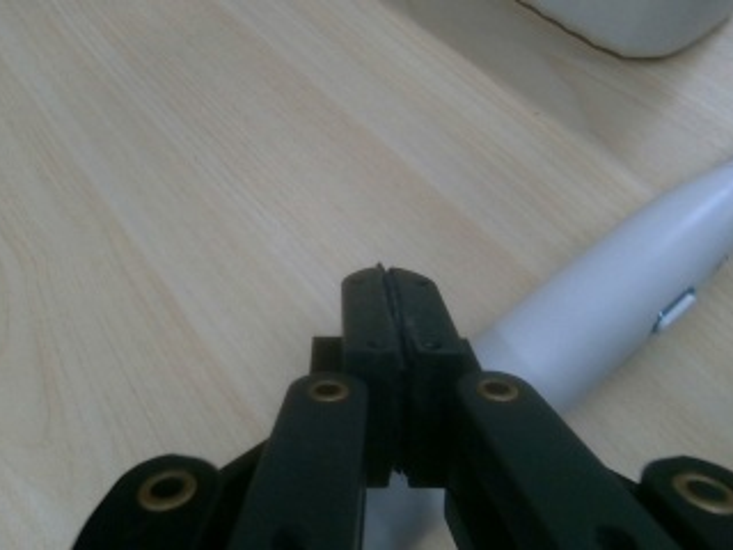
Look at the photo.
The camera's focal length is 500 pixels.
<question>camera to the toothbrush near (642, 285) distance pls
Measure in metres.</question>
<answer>The toothbrush near (642, 285) sits 0.126 m from the camera.</answer>
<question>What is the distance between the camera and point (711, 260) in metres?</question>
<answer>The camera's distance to point (711, 260) comes out to 0.134 m.</answer>
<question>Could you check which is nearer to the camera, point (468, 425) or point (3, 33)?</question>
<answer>Between point (468, 425) and point (3, 33), the one that comes first in depth is point (468, 425).</answer>
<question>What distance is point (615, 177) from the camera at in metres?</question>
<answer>Point (615, 177) has a depth from the camera of 0.155 m.</answer>
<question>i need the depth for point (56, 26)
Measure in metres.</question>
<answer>In this image, the depth of point (56, 26) is roughly 0.193 m.</answer>
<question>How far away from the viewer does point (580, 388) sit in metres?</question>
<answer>From the lens, point (580, 388) is about 0.114 m away.</answer>
